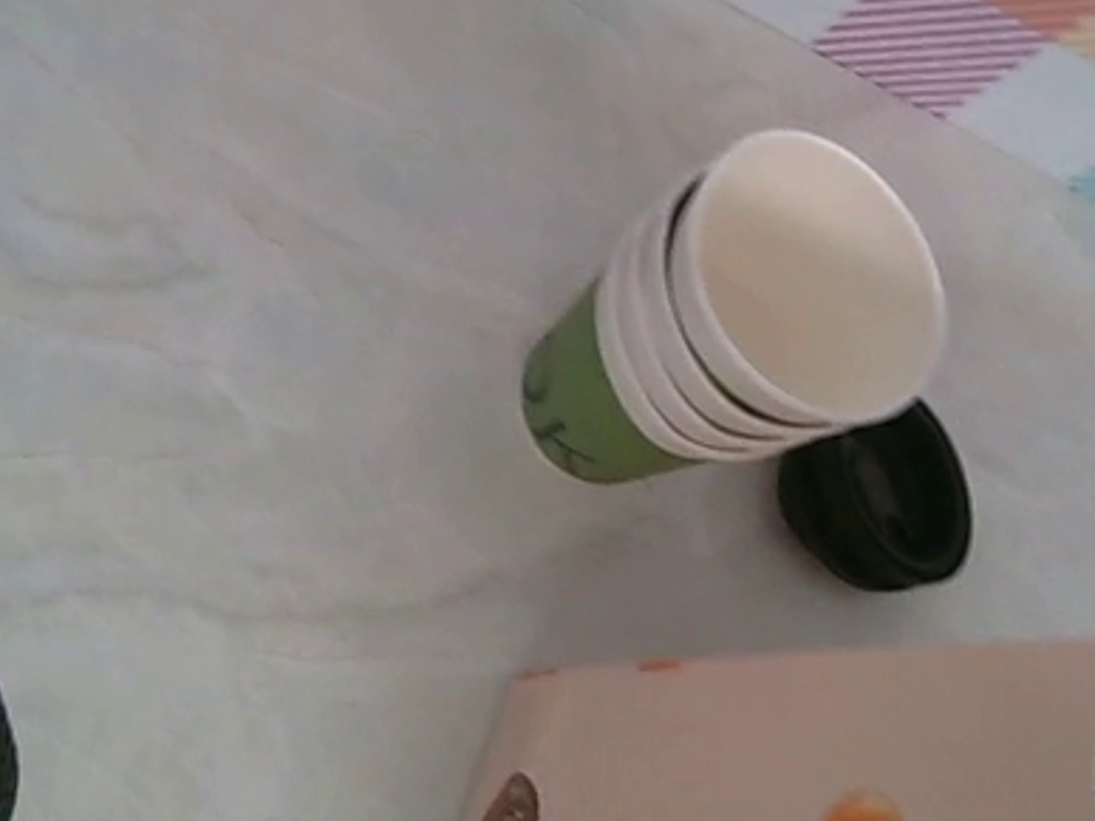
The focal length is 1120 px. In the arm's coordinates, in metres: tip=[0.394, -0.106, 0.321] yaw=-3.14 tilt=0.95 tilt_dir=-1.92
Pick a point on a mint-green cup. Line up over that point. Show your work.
Mint-green cup: at (575, 417)
Going straight down, the gripper lands at: (119, 780)
Offset right in the image ≈ 0.125 m
Offset up in the image ≈ 0.115 m
Image right, in the arm's axes = (cos(yaw), sin(yaw)) = (cos(-3.14), sin(-3.14)) = (-1.000, -0.002)
Image up, in the arm's axes = (-sin(yaw), cos(yaw)) = (0.002, -1.000)
Move = offset right * image right + offset up * image up = 0.125 * (-1.000, -0.002) + 0.115 * (0.002, -1.000) = (-0.125, -0.115) m
Target = tip + move = (0.394, -0.106) + (-0.125, -0.115) = (0.269, -0.221) m
Distance to move = sqrt((-0.125)^2 + (-0.115)^2) = 0.170 m
Already lined up (within 0.02 m)? 0.170 >= 0.02, so no
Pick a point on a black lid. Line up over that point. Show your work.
Black lid: at (872, 496)
Going straight down, the gripper lands at: (119, 780)
Offset right in the image ≈ 0.281 m
Offset up in the image ≈ 0.111 m
Image right, in the arm's axes = (cos(yaw), sin(yaw)) = (cos(-3.14), sin(-3.14)) = (-1.000, -0.002)
Image up, in the arm's axes = (-sin(yaw), cos(yaw)) = (0.002, -1.000)
Move = offset right * image right + offset up * image up = 0.281 * (-1.000, -0.002) + 0.111 * (0.002, -1.000) = (-0.281, -0.112) m
Target = tip + move = (0.394, -0.106) + (-0.281, -0.112) = (0.113, -0.218) m
Distance to move = sqrt((-0.281)^2 + (-0.112)^2) = 0.302 m
Already lined up (within 0.02 m)? 0.302 >= 0.02, so no
